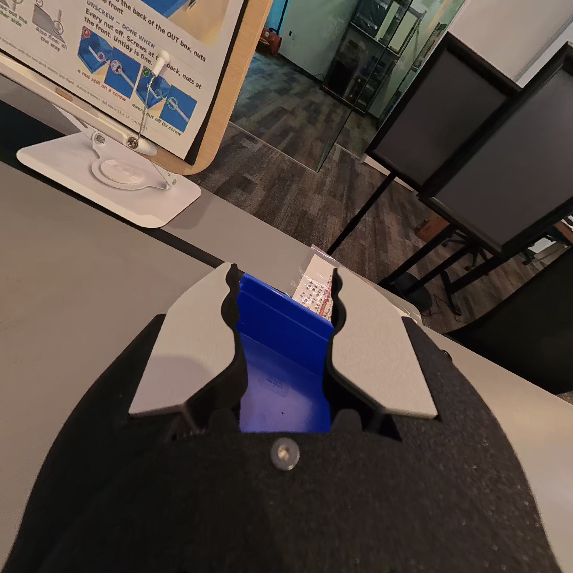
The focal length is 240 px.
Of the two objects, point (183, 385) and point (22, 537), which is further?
point (183, 385)

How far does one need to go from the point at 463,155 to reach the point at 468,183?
63mm

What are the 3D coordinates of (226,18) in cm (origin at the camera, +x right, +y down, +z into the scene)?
(-5.7, -25.4, 22.8)

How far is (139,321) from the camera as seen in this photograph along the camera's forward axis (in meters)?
0.296

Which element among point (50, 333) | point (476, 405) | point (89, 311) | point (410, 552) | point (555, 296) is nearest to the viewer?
point (410, 552)

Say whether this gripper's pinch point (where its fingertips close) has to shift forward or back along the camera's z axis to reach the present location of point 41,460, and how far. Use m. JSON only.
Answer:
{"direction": "forward", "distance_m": 0.060}

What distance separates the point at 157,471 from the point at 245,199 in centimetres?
188.3

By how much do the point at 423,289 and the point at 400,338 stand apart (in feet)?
6.950

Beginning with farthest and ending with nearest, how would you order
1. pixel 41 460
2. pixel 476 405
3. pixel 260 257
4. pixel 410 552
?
pixel 260 257 > pixel 41 460 > pixel 476 405 > pixel 410 552

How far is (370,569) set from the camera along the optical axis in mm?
36

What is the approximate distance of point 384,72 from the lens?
4811 millimetres

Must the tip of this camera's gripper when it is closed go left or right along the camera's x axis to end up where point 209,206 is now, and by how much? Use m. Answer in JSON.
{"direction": "left", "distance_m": 0.150}

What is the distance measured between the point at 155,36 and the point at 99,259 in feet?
0.838

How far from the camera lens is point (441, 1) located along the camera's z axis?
379.1cm

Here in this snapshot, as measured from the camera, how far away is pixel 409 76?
4332mm

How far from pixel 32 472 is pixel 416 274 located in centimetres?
244.3

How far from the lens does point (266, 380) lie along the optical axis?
31.9 cm

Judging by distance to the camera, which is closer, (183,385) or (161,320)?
(183,385)

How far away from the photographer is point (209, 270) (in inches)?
15.16

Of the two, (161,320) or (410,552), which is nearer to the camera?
(410,552)

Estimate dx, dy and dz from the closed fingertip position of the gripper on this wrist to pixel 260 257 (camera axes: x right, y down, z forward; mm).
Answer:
(-48, -44, 307)

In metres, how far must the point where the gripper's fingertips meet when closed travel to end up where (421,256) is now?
0.708

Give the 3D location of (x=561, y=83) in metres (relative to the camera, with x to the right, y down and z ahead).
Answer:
(0.487, -0.360, 0.426)

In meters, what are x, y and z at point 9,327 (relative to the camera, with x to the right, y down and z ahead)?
(-0.278, 0.042, 0.242)

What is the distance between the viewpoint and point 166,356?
7.3cm

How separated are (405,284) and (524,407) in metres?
1.396

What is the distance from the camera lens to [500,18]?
239.8cm
